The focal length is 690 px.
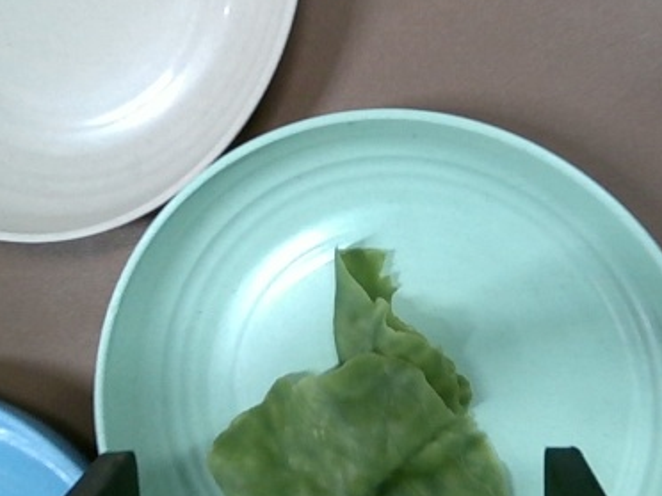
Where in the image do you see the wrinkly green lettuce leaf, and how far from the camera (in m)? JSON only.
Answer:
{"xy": [369, 480], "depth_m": 0.215}

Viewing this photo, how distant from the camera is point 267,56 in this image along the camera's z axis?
0.712ft

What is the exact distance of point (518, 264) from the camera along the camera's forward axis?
0.214m

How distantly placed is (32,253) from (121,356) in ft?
0.220

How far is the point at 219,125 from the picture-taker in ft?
0.740

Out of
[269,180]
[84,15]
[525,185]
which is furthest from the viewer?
[84,15]

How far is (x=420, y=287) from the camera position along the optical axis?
0.739ft

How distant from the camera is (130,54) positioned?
246 mm

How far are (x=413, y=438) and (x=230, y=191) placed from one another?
0.098 metres

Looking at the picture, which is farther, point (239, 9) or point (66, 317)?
point (66, 317)

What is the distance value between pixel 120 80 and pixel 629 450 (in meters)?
0.210

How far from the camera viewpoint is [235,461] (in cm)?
23.6

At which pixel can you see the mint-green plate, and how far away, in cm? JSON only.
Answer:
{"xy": [597, 294], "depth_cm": 20.5}

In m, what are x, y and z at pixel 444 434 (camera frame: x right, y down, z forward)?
(0.036, 0.059, 0.219)

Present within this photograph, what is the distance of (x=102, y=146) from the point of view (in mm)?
252

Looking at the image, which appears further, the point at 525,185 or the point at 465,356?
the point at 465,356

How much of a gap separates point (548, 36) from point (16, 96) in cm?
19.2

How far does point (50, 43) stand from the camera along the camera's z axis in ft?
0.835

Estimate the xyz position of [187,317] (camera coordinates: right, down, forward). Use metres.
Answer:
(-0.049, 0.024, 0.243)
